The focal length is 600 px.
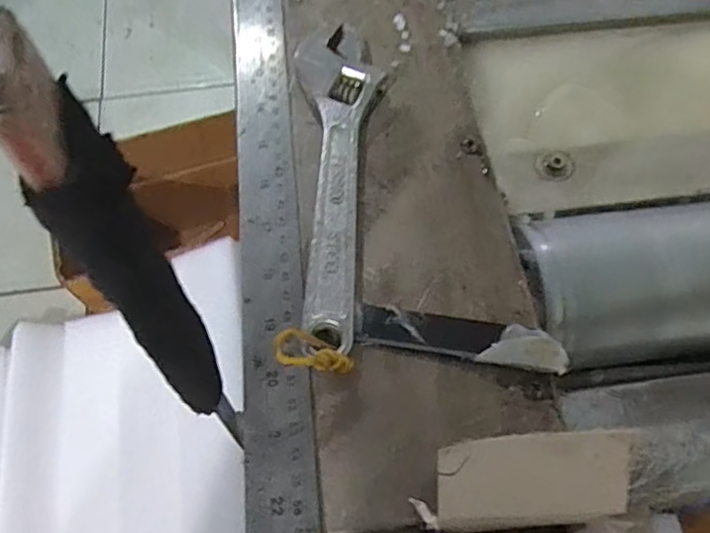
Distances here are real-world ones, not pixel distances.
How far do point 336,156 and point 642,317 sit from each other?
167 millimetres

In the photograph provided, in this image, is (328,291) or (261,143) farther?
(261,143)

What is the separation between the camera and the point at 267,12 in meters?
0.359

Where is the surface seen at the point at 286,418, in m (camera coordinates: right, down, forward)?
(-0.028, 0.062, 0.247)

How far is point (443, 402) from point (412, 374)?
0.017 meters

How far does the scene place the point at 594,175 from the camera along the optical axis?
330mm

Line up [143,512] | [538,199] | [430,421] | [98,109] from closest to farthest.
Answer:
[430,421] < [538,199] < [143,512] < [98,109]

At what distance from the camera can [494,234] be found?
0.953ft

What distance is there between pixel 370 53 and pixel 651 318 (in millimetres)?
203

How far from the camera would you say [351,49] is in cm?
33.2

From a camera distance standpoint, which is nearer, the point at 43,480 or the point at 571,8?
the point at 571,8

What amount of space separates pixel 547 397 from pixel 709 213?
5.46 inches

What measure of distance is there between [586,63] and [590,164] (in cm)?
11.0

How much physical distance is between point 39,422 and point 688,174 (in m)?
0.661

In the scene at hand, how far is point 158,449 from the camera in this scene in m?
0.619

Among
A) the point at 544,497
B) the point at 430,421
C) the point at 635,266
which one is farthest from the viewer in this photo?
the point at 635,266

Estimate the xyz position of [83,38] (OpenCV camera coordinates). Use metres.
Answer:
(-0.535, -0.450, 1.191)

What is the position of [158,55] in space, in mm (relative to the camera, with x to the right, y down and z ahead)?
(-406, -435, 1250)

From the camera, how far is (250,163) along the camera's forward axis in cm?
30.6

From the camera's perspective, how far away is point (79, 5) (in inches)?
48.20

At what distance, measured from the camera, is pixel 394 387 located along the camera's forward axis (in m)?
0.256

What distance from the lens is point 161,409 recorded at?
628 millimetres

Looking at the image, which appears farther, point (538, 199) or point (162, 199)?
point (162, 199)
